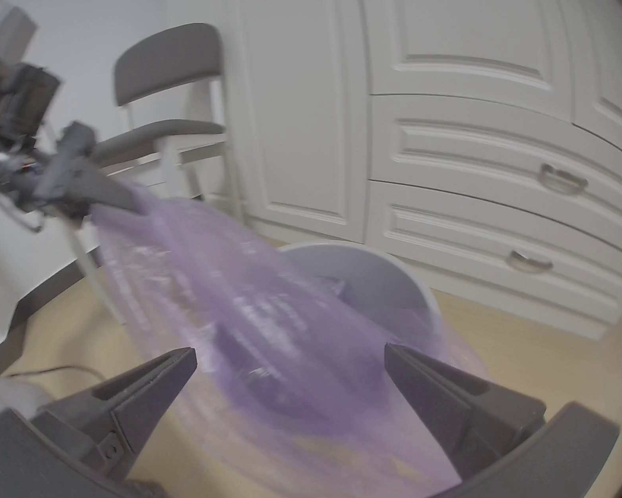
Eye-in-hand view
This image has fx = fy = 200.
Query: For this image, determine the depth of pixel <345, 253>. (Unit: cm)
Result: 26.6
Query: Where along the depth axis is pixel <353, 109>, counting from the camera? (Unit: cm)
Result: 38.7
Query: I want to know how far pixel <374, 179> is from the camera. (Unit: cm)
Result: 44.7
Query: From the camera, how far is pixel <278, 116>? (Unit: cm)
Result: 48.6
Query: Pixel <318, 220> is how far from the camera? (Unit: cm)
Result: 59.8
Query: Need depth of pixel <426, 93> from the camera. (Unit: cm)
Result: 29.8
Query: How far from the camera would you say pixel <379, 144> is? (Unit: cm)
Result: 39.9
